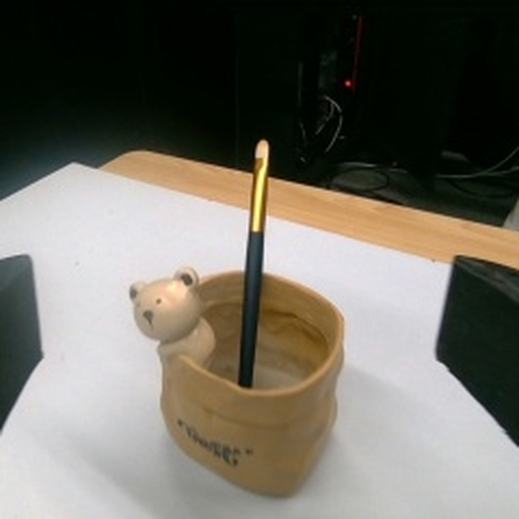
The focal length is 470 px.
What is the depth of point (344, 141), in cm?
190.2
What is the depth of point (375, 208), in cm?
43.9
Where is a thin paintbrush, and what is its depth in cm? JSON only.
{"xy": [262, 154], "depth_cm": 21.9}
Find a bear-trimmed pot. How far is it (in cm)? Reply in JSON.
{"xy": [251, 431], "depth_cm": 18.2}
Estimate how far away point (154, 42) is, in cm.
139.5
